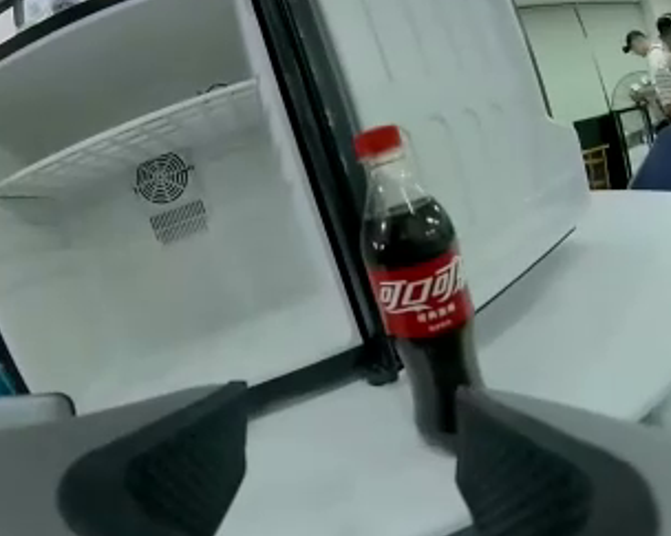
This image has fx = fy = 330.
For pixel <334, 254> and pixel <195, 69>, whose distance to the camera is larger? -> pixel <195, 69>
For pixel <235, 466> and pixel <160, 292>, whose distance to the camera is larger? -> pixel <160, 292>
For pixel <325, 523> and pixel <579, 153>, whose distance to the camera is larger? -> pixel <579, 153>
What depth does the camera see pixel <193, 239> at? [inches] No need to be exact. Digits only. -> 20
distance from pixel <325, 523> to pixel <334, 254>? [inches] No need to be exact. Digits only. -> 9
Next, the distance between pixel <193, 239> and pixel <195, 69>. [inches] No need to be exact. Digits only. -> 10
